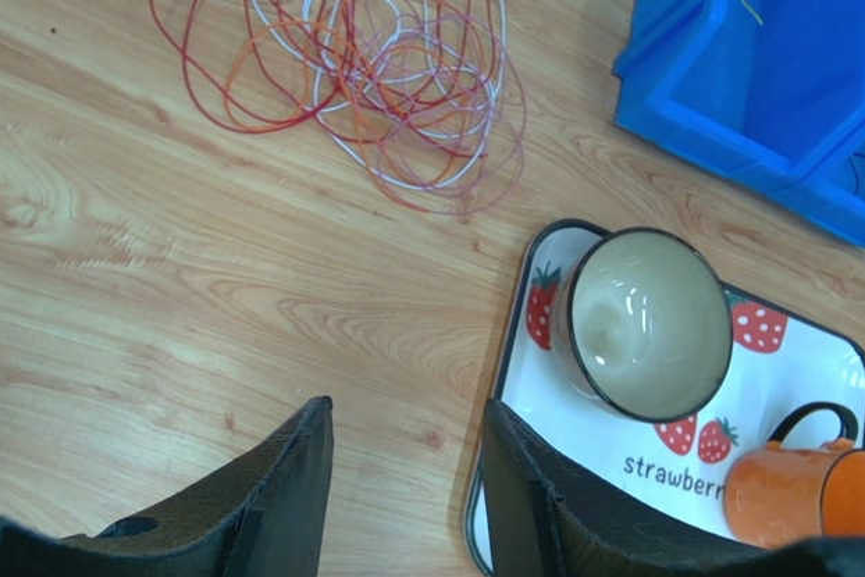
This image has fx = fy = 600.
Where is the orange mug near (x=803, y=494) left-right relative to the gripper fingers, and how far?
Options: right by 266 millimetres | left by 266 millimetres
right by 266 millimetres
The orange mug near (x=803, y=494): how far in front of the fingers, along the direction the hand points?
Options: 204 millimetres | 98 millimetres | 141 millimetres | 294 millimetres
98 millimetres
